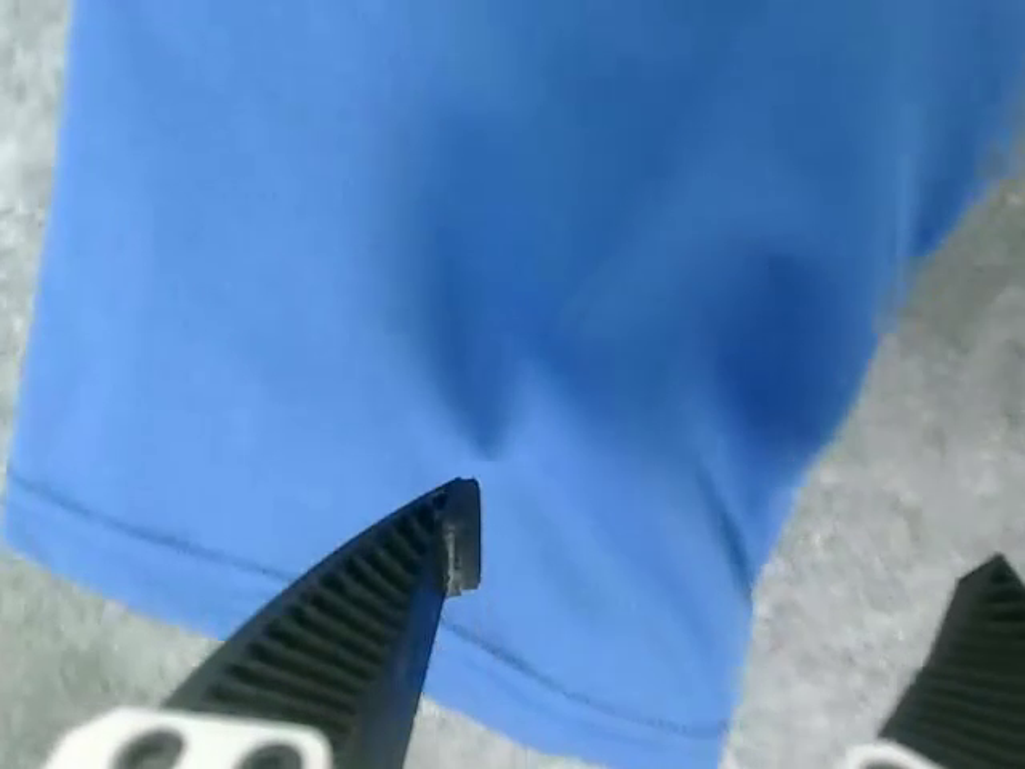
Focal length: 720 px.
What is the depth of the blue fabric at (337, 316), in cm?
14.6
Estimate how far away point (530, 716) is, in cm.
17.5
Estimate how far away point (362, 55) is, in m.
0.13
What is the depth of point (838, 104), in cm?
12.5
